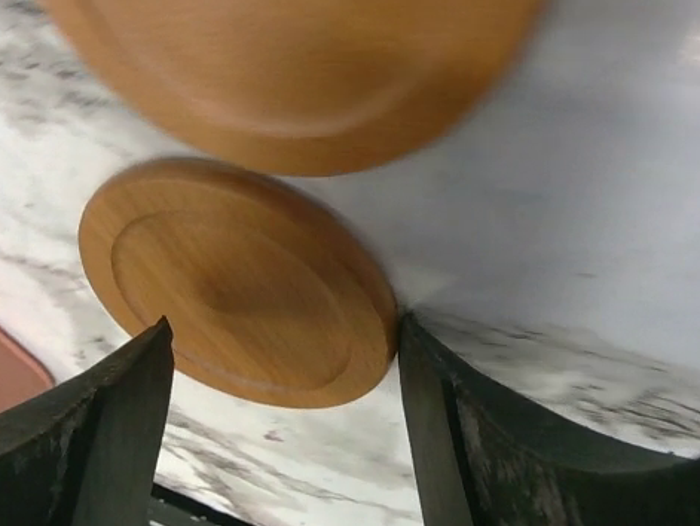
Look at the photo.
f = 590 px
Does the point at (11,290) appear deeper in the image than the point at (513,278)? (yes/no)
yes
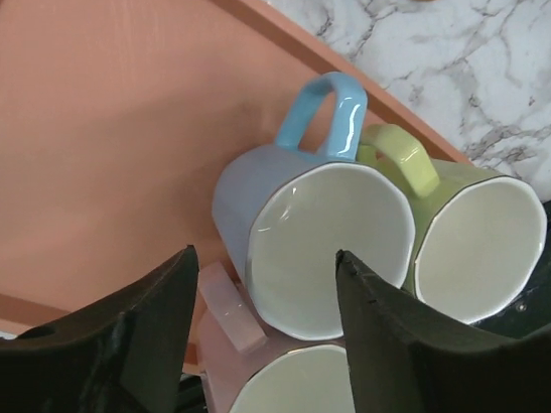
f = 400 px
Does the point at (408,404) appear deeper in the image than the point at (253,392)? (yes/no)
no
